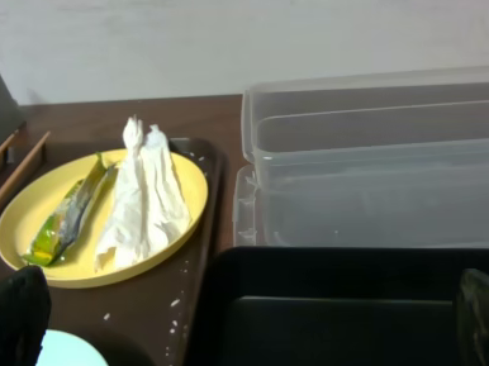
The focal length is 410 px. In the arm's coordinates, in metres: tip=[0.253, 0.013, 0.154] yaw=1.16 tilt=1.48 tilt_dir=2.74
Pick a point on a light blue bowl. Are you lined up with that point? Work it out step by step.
Light blue bowl: at (79, 362)
Where the gripper would land if lowered vertically: below the image
Error right in the image ≈ -0.106 m
Error up in the image ≈ 0.071 m
Image right, in the arm's axes = (cos(yaw), sin(yaw)) = (cos(1.16), sin(1.16)) = (0.399, 0.917)
Image up, in the arm's axes = (-sin(yaw), cos(yaw)) = (-0.917, 0.399)
Move = error right · image right + error up · image up = -0.106 · (0.399, 0.917) + 0.071 · (-0.917, 0.399) = (-0.107, -0.069) m
Target = tip + move = (0.253, 0.013) + (-0.107, -0.069) = (0.146, -0.056) m
Distance to move = √((-0.107)² + (-0.069)²) = 0.127 m
Lined up (within 0.02 m)? 0.127 ≥ 0.02, so no
